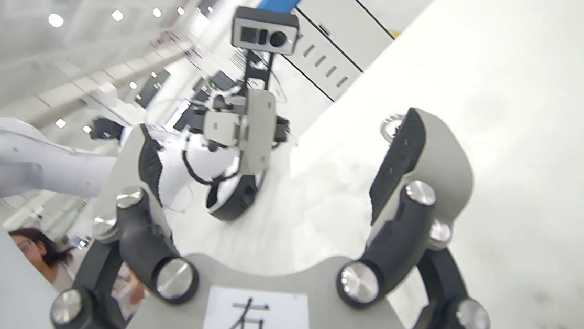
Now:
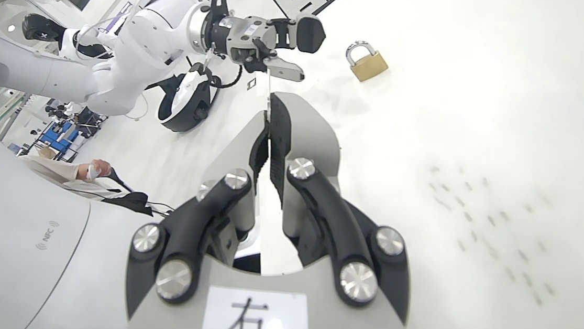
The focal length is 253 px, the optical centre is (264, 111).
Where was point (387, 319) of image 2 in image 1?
on the gripper
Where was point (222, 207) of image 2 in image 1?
on the gripper
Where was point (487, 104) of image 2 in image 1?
out of view
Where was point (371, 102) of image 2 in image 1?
hidden
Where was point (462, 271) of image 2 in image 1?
out of view
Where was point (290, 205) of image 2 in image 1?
moved
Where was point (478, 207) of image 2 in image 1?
out of view
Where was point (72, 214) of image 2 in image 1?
out of view
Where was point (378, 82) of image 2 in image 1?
hidden
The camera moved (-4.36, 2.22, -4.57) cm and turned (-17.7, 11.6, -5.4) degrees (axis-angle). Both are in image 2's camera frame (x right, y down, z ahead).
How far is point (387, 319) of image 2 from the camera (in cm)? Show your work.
In image 1: it moves with the camera, so can't triangulate
Depth by eye ≈ 5.0 cm
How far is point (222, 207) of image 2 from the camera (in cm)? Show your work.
In image 1: it moves with the camera, so can't triangulate
Depth by eye ≈ 7.8 cm
